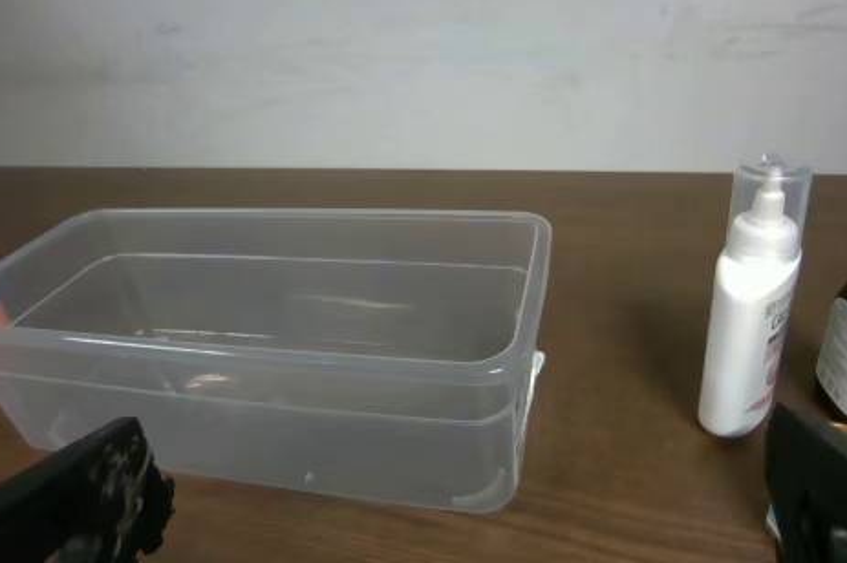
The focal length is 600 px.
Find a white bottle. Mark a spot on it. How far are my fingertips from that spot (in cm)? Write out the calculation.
Where the fingertips would meet: pixel (432, 449), depth ≈ 9.5 cm
White bottle: pixel (758, 264), depth ≈ 25.4 cm
Ahead = object depth - fingertip depth = 25.4 - 9.5 = 15.9 cm
Right of the fingertips ≈ 14.0 cm
Down from the fingertips ≈ -2.1 cm
Total distance = √(ahead² + right² + down²) = √(15.9² + 14.0² + (-2.1)²) = 21.3 cm
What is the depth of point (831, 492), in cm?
7.4
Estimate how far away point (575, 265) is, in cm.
45.6
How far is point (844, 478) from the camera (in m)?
0.072
